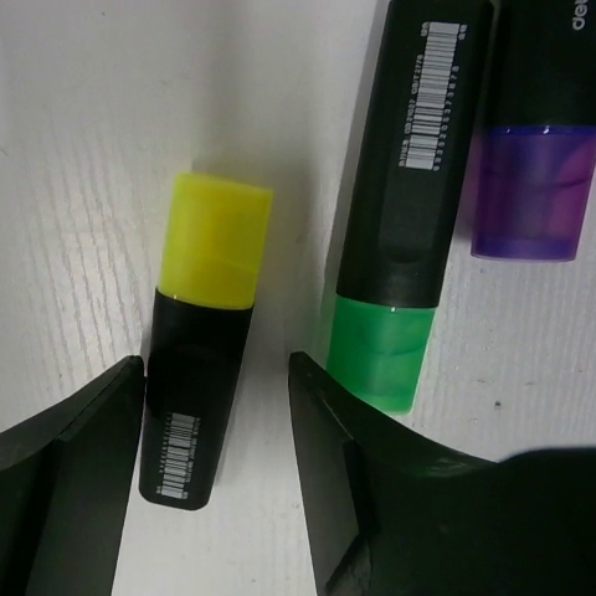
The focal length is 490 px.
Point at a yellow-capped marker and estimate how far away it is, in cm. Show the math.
Pixel: (204, 298)
Opposite edges: (152, 334), (243, 350)
Apparent size = sqrt((243 - 152)^2 + (350 - 334)^2) = 92 px
True size: about 2.5 cm
Distance from the camera = focal length * true size / apparent size = 490 * 2.5 / 92 = 13.3 cm
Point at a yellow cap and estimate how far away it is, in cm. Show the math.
Pixel: (219, 216)
Opposite edges: (203, 306), (225, 180)
Apparent size = sqrt((225 - 203)^2 + (306 - 180)^2) = 128 px
True size: about 3.2 cm
Distance from the camera = focal length * true size / apparent size = 490 * 3.2 / 128 = 12.2 cm
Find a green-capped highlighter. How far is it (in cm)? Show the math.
Pixel: (431, 61)
Opposite edges: (354, 190), (455, 210)
Apparent size = sqrt((455 - 354)^2 + (210 - 190)^2) = 103 px
True size: about 2.5 cm
Distance from the camera = focal length * true size / apparent size = 490 * 2.5 / 103 = 11.9 cm
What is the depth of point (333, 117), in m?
0.13
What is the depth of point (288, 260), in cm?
14.1
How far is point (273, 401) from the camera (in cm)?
15.6
